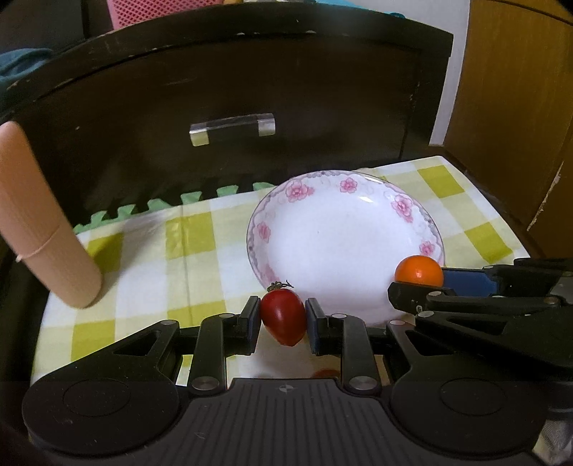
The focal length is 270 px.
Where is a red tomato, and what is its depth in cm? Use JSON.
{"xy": [283, 316], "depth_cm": 13.8}
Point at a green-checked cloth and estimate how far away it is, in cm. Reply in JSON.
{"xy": [178, 262], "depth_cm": 25.5}
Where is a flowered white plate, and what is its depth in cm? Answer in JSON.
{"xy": [335, 233], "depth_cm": 26.9}
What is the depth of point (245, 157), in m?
0.304
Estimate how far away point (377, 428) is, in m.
0.044
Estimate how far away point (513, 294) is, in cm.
11.5
